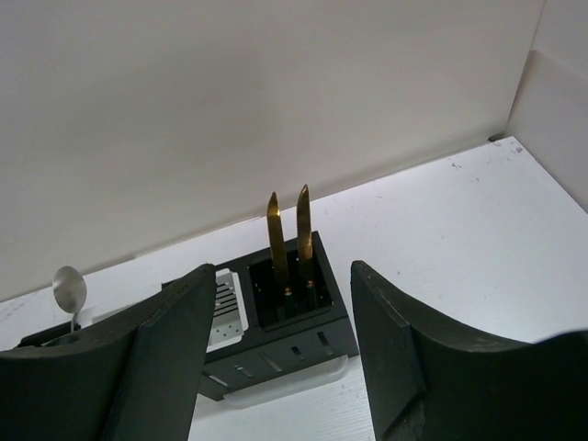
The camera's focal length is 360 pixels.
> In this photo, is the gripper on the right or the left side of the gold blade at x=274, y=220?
right
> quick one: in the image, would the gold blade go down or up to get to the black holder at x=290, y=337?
down
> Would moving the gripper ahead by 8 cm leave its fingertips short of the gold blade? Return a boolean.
true
